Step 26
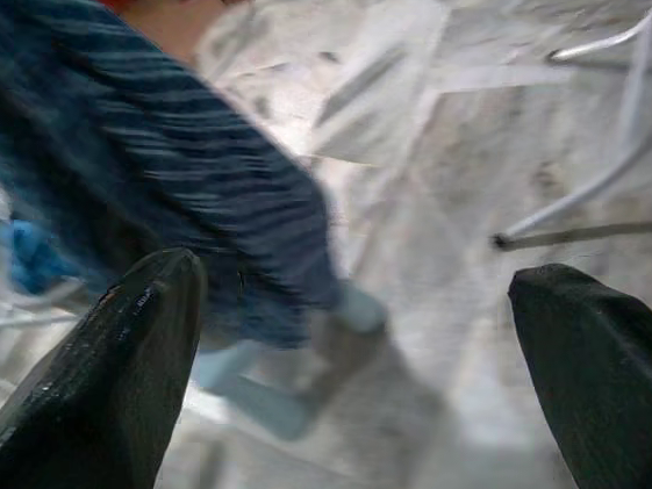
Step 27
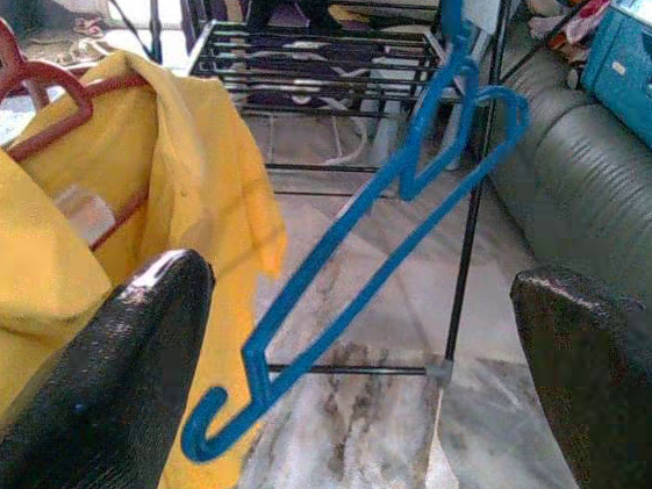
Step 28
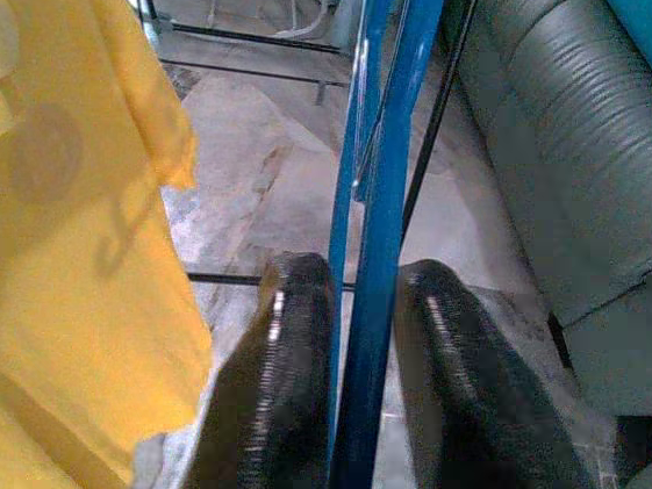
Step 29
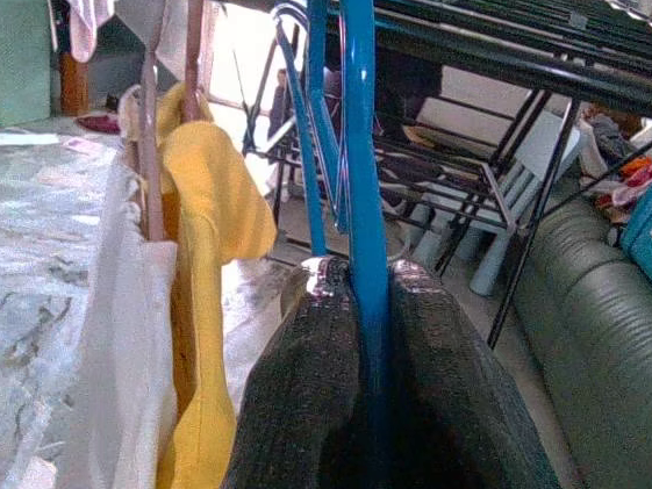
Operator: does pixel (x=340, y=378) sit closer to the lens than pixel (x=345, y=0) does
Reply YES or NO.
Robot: YES
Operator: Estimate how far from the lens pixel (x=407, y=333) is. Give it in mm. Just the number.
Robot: 70
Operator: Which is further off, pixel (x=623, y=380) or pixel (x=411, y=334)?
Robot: pixel (x=623, y=380)
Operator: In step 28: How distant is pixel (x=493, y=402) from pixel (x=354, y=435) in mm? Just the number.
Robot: 25
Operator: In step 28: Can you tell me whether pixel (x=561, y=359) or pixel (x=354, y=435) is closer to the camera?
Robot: pixel (x=354, y=435)
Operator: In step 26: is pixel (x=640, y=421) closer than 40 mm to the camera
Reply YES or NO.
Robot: NO
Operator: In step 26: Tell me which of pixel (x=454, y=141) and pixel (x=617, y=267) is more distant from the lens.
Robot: pixel (x=454, y=141)
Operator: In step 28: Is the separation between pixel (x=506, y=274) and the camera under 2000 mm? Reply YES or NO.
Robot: YES
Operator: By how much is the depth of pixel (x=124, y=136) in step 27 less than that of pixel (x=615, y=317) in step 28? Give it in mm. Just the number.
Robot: 550
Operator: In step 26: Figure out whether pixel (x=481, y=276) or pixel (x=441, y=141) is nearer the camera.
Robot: pixel (x=481, y=276)
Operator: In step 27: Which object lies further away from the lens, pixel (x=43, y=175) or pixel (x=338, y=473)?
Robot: pixel (x=338, y=473)
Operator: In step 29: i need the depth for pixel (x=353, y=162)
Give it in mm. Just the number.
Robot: 86
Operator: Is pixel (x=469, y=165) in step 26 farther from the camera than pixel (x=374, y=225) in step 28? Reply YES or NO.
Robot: YES
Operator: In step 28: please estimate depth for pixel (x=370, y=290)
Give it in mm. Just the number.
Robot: 86
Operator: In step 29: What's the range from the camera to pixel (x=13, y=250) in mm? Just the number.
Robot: 1227
